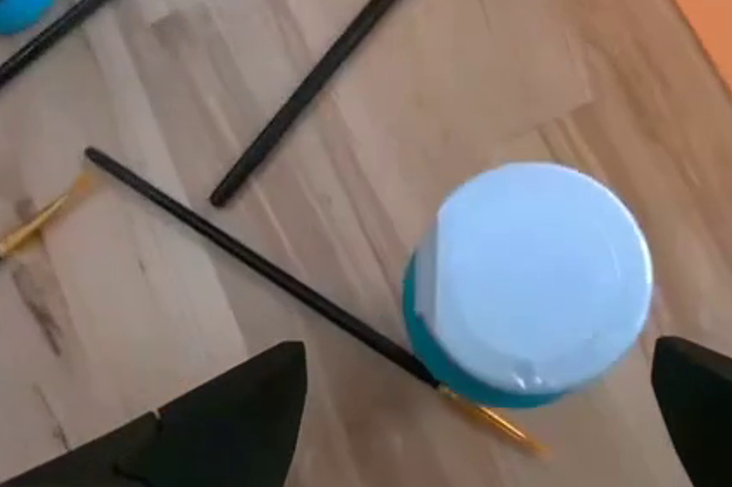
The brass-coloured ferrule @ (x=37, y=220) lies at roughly 17 centimeters from the camera.
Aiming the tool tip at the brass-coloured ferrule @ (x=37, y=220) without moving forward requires 13 centimeters to the left and 1 centimeter up.
